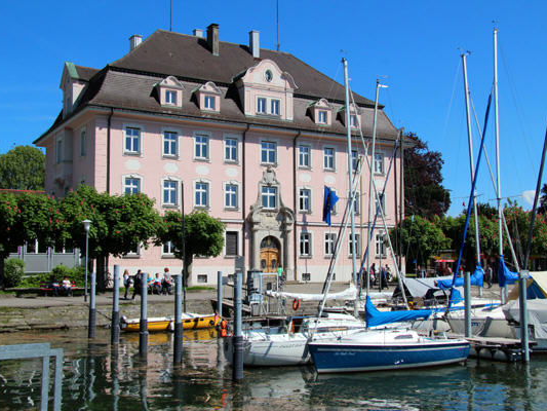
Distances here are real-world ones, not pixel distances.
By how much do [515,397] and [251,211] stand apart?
3061 cm

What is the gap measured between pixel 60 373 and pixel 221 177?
36.4m

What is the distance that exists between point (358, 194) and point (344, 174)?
11.5 feet

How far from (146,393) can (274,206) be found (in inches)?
1219

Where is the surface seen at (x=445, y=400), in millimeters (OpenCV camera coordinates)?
(4710, 5312, 17594)

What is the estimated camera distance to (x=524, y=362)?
22228 mm

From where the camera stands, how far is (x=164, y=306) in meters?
33.0

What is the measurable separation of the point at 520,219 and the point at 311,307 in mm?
28654

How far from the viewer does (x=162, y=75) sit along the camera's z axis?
44795 mm

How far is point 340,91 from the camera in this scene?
5443 cm

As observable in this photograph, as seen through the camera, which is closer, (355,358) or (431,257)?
(355,358)

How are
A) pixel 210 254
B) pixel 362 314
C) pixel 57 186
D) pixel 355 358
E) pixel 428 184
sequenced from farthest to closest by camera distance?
pixel 428 184 → pixel 57 186 → pixel 210 254 → pixel 362 314 → pixel 355 358

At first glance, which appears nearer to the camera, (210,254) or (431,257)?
(210,254)

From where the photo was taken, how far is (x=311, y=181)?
4962cm

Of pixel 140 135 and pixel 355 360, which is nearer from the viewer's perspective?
pixel 355 360

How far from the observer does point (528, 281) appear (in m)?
27.1

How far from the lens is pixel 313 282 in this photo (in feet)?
158

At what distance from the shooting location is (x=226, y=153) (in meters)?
46.4

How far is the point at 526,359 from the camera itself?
22.2 meters

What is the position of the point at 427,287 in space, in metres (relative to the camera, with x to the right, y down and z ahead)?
(7.67, 4.07, 32.12)

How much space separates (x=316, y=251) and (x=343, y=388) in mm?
30258

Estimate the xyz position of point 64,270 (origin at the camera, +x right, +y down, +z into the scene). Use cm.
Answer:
(-1328, 413, 4118)

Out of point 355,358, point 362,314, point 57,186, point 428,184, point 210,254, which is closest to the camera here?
point 355,358
